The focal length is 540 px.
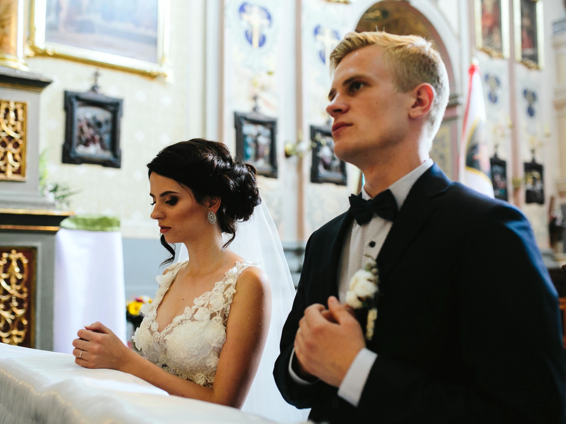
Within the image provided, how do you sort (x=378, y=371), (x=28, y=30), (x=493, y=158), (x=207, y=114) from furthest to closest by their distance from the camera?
(x=493, y=158) → (x=207, y=114) → (x=28, y=30) → (x=378, y=371)

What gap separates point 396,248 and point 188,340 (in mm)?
1066

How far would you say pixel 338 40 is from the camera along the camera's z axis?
24.5 ft

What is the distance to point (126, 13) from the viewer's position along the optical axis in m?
5.90

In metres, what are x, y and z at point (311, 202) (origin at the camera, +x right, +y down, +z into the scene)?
(0.38, -0.13, 7.13)

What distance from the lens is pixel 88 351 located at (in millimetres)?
1672

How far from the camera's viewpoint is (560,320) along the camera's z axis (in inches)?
42.5

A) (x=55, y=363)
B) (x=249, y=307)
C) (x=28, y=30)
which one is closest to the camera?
(x=55, y=363)

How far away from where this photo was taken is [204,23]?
6497 mm

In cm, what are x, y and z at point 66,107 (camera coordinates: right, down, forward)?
(-220, -106, 545)

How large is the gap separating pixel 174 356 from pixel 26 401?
36.6 inches

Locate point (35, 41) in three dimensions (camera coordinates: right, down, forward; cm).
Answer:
(-243, -167, 525)

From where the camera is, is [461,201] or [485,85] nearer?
[461,201]

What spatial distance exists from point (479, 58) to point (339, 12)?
3158 millimetres

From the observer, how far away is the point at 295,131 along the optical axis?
7.17 meters

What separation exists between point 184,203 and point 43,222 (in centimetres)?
128

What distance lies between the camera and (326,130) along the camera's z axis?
24.1ft

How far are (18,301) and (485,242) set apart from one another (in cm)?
264

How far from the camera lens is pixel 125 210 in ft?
19.1

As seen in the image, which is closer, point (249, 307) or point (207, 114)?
point (249, 307)

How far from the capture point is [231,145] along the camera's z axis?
21.3ft

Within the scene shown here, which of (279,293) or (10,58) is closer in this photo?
(279,293)

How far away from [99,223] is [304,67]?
14.1 feet
